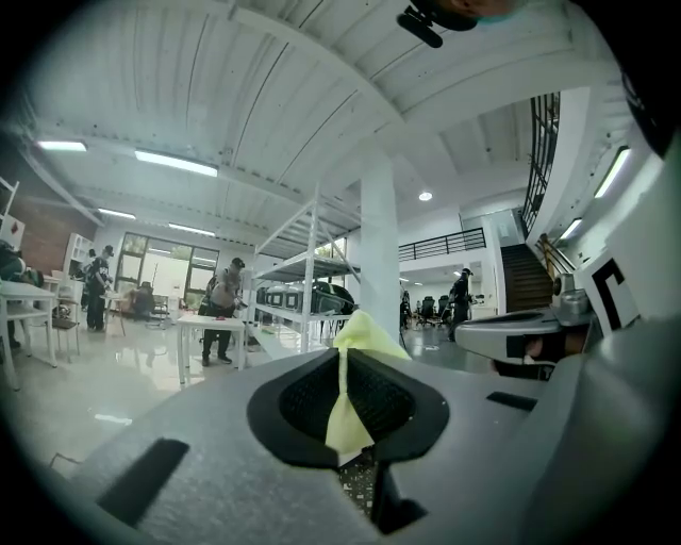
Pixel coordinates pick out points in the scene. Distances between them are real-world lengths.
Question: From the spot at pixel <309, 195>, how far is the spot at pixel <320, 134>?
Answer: ~47.1 inches

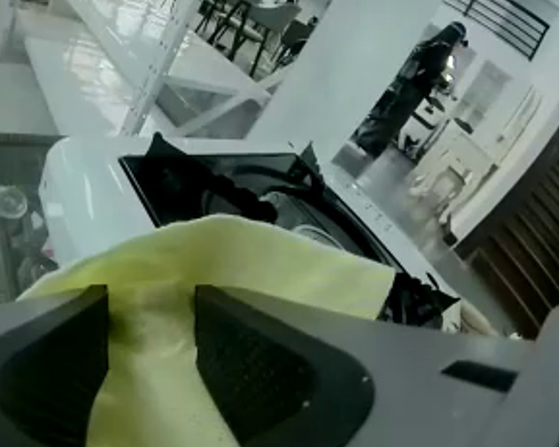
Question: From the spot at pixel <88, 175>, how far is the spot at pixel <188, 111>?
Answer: ~51.8 inches

